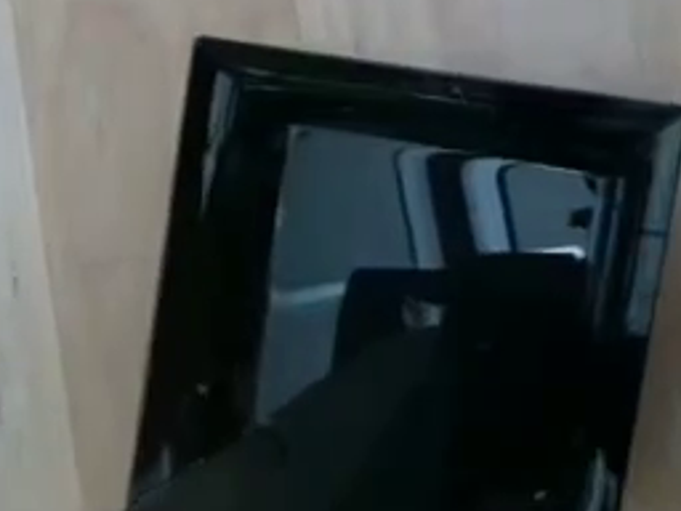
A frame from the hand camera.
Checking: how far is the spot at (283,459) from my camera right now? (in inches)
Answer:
2.8 in
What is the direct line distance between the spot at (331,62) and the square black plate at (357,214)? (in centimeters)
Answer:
2.0 cm
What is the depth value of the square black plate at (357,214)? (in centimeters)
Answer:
11.1 cm
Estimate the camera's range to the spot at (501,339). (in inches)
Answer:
4.1 in
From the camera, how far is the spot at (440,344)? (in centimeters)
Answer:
10.2 cm
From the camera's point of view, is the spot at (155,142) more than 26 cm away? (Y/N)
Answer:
N
